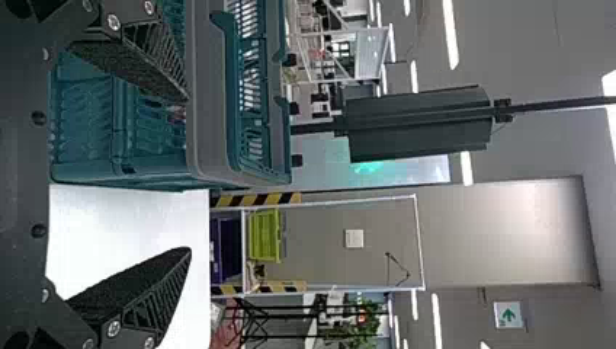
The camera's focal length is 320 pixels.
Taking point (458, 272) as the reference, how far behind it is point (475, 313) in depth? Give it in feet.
About 5.2 feet.
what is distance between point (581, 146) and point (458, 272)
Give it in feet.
About 3.9 feet.
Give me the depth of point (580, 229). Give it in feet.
About 6.8 feet.
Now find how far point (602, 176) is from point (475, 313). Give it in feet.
About 7.9 feet.
